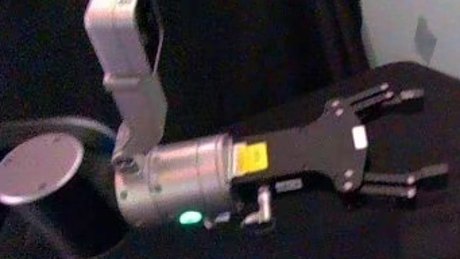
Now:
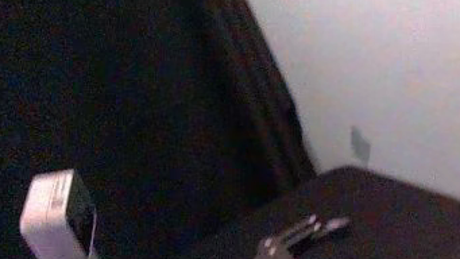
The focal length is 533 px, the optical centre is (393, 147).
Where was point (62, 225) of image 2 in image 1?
[129, 27]
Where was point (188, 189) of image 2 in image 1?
[240, 63]
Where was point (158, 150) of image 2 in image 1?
[214, 18]
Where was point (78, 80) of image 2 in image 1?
out of view
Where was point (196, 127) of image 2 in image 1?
out of view
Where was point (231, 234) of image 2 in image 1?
[281, 112]
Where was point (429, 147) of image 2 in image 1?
out of view
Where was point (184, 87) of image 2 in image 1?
out of view
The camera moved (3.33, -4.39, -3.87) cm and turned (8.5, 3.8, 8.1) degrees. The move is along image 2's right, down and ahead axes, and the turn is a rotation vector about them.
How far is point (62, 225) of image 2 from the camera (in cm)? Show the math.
Match in image 1: (129, 27)
Lens distortion: small
Corrected for the turn = (129, 27) rotated by (-8.5, -3.8, -8.1) degrees = (79, 146)
Shift in y = 146 - 225 = -79 px
Pixels from centre = 146 - 147 = -1 px
Depth = (focal length * move down - pixels from centre * move ahead) / shift = (533 * (-4.39) - (-1) * (-3.87)) / (-79) = (-2339.87 - 3.87) / (-79) = -2343.74 / (-79) = 29.7 cm
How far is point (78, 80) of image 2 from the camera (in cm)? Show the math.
Match in image 1: out of view, so can't triangulate
Depth: about 86.0 cm
